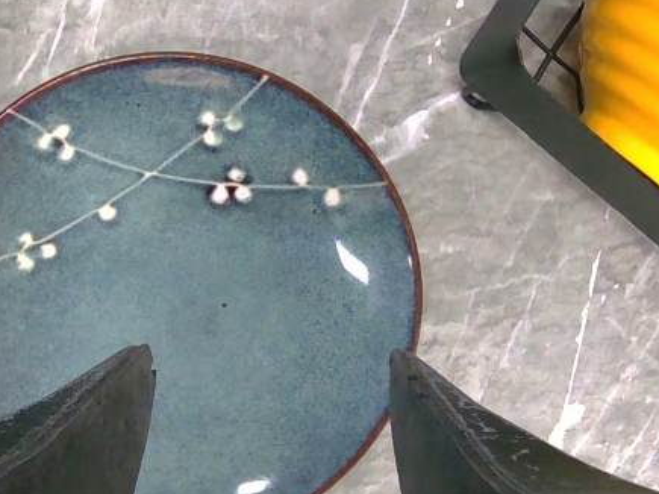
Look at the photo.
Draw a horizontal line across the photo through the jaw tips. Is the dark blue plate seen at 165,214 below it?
No.
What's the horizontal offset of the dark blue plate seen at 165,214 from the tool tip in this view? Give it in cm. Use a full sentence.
For the fingers to line up with the dark blue plate seen at 165,214, the hand should shift 5.2 centimetres left.
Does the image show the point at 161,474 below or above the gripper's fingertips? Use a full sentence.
The point at 161,474 appears below the gripper's fingertips in the image.
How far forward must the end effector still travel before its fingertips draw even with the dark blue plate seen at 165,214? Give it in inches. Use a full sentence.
In the pointing direction, the distance still to close between the jaws and the dark blue plate seen at 165,214 is 4.9 inches.
